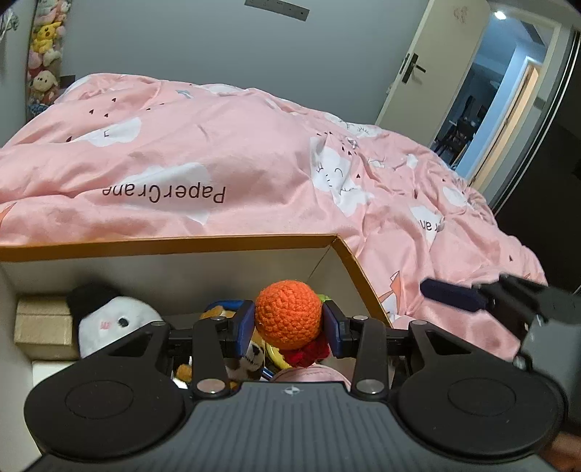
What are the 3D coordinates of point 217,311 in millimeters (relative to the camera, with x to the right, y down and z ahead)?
(-58, 54, 202)

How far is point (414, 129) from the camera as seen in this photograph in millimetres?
1954

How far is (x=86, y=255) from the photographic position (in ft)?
0.481

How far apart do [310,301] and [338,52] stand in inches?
78.05

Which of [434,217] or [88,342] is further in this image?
[434,217]

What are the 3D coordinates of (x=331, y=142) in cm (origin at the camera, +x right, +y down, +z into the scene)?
(8.9, -22.2, 56.8)

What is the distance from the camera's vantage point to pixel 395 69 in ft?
5.408

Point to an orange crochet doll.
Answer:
(289, 314)

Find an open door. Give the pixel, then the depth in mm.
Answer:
(436, 62), 1540 mm

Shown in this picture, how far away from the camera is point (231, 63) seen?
4.788 ft

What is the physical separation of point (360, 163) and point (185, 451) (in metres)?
0.686

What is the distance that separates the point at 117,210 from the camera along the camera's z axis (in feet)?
0.927

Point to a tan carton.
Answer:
(40, 325)

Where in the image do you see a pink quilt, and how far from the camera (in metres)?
(254, 174), 0.370 metres

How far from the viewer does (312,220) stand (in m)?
0.381

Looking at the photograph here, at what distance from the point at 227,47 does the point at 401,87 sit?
125.7cm

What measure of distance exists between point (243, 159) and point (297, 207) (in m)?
0.103

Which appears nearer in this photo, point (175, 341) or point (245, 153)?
point (175, 341)

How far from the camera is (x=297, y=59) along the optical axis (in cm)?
153.8

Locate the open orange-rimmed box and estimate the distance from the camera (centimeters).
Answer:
(182, 242), 17.7 centimeters

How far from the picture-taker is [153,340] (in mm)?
81

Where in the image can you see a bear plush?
[254,354]

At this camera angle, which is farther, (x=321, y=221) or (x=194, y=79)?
(x=194, y=79)
